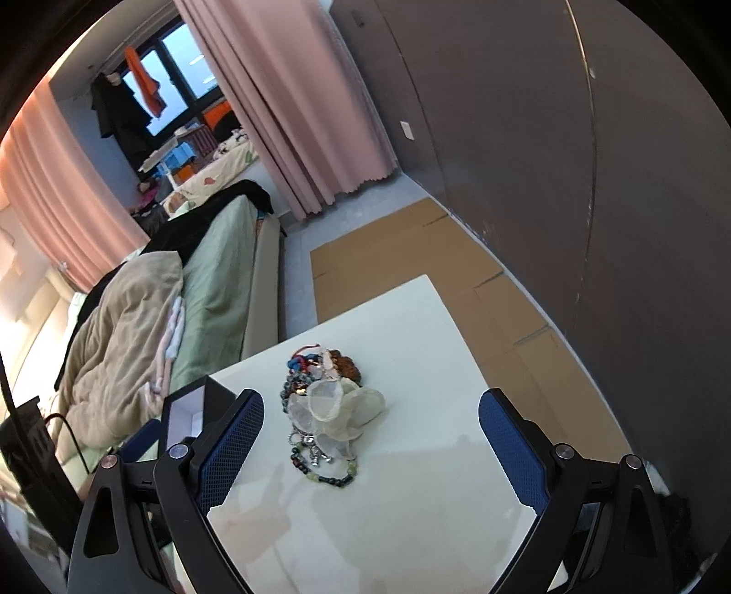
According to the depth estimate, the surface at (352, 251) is 1264 millimetres from the camera.
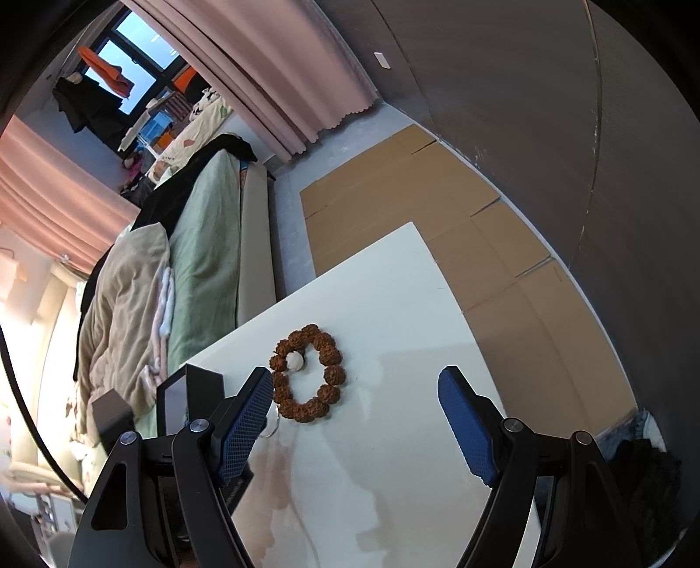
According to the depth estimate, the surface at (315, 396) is 242 millimetres from the camera.
